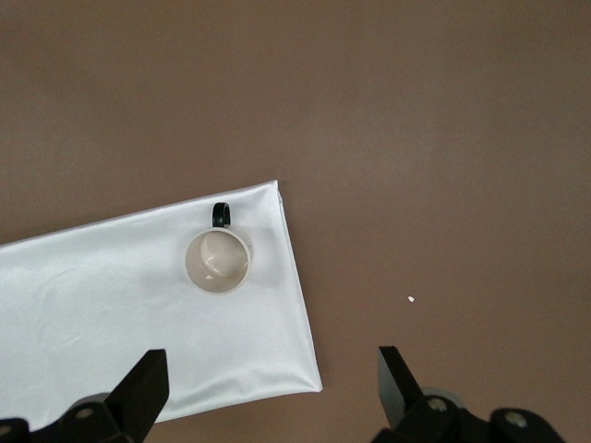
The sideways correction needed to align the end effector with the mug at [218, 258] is 4.4 inches to the left.
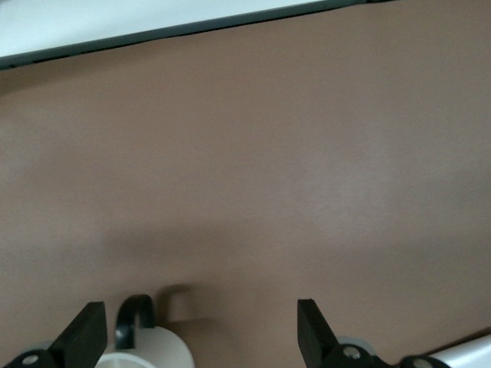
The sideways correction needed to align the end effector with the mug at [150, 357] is 1.8 inches to the left.
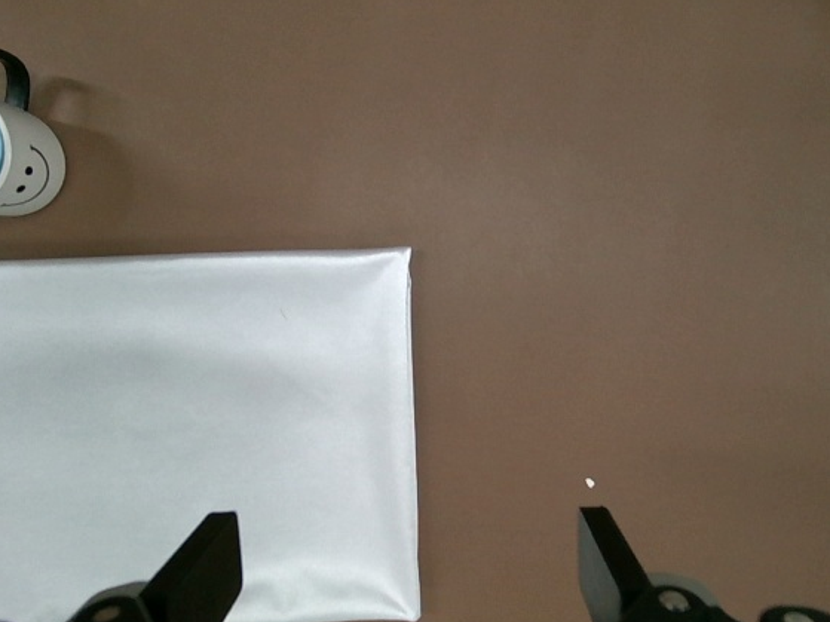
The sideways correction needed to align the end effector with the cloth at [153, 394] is 9.6 inches to the left.
